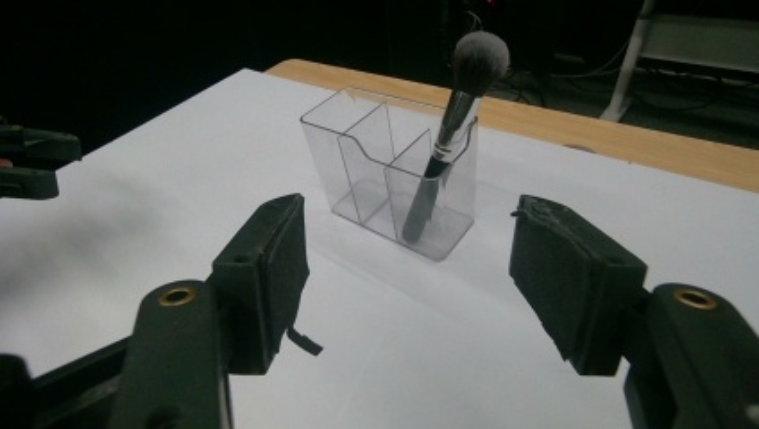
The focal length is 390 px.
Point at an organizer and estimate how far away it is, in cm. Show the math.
Position in the image: (369, 129)
Edges: (311, 154), (475, 192)
Size in pixels = sqrt((475 - 311)**2 + (192 - 154)**2) = 168 px
True size ~ 13.7 cm
Depth = focal length * true size / size in pixels = 390 * 13.7 / 168 = 31.8 cm
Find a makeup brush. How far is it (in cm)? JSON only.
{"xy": [480, 54], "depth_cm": 23.4}
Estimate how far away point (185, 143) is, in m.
0.515
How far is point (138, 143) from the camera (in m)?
0.537
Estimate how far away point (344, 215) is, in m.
0.361
